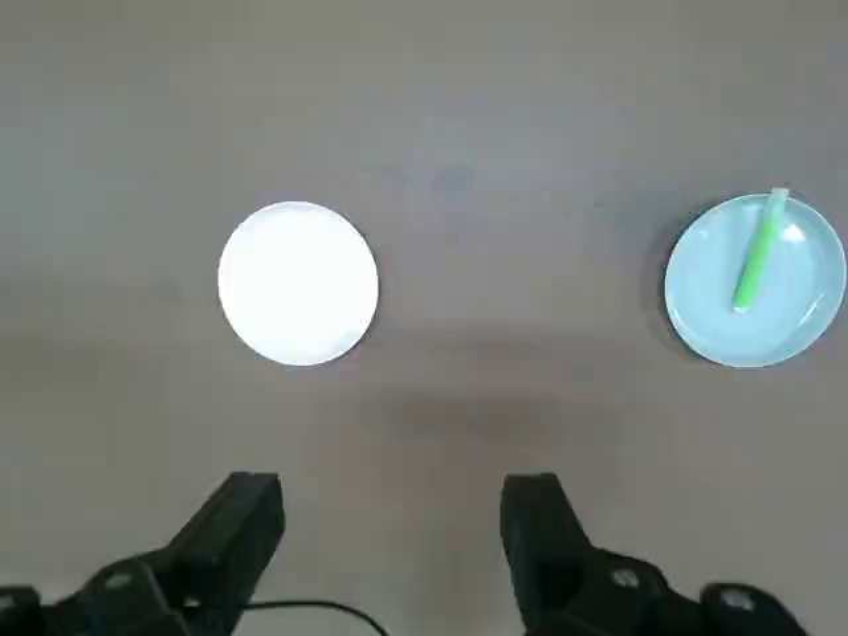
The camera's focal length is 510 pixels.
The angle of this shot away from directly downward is 10°.
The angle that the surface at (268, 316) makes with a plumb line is 88°.
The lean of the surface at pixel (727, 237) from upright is 88°.
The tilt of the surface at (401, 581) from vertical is 90°.
